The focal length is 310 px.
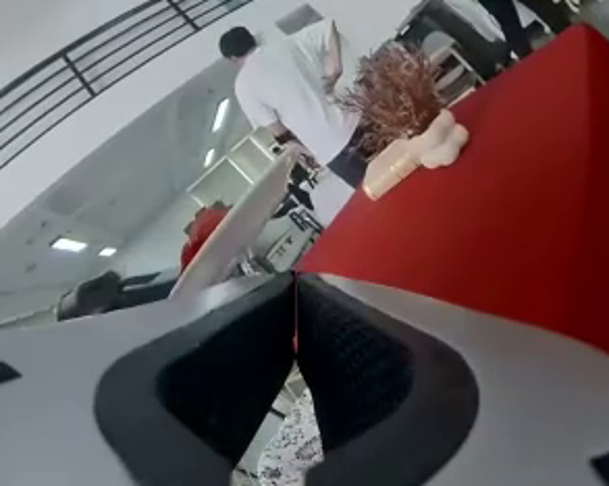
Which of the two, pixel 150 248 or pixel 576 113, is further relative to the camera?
pixel 150 248

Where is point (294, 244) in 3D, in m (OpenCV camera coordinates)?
(-0.082, 0.011, 2.573)

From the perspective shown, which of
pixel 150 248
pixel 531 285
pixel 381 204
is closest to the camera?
pixel 531 285

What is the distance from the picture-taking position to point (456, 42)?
1979 millimetres

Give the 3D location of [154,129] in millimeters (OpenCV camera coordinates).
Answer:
(-1834, -1265, 3407)

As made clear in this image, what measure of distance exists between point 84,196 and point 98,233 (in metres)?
1.280

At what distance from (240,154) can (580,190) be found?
5.924 m

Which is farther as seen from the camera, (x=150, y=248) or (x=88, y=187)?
(x=150, y=248)

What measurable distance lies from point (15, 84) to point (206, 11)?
242.5 cm

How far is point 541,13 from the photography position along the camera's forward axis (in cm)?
146.0

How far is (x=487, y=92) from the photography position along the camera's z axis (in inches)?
22.40

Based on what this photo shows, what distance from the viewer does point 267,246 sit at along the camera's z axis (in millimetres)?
2528

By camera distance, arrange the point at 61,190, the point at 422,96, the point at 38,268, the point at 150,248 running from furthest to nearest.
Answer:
1. the point at 150,248
2. the point at 38,268
3. the point at 61,190
4. the point at 422,96

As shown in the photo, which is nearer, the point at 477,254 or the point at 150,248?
the point at 477,254

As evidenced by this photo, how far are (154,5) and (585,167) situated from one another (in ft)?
14.052

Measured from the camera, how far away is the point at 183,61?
2813mm

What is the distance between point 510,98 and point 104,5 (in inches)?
167.38

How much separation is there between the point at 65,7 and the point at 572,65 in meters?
4.513

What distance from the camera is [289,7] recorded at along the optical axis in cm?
328.0

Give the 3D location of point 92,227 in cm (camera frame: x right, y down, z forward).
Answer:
(-311.7, -3.6, 426.2)

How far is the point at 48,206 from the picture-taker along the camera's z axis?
9.969 feet

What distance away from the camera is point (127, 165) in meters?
3.626

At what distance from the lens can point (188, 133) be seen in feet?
13.900
